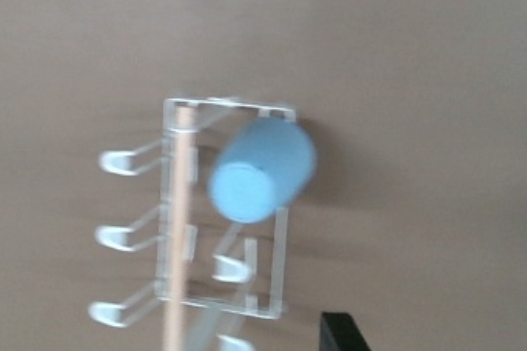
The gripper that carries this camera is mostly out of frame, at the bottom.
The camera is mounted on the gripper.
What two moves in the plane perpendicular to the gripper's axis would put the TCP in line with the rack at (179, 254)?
0.4 in right, then 2.9 in down
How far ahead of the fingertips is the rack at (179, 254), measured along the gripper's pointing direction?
12.5 in
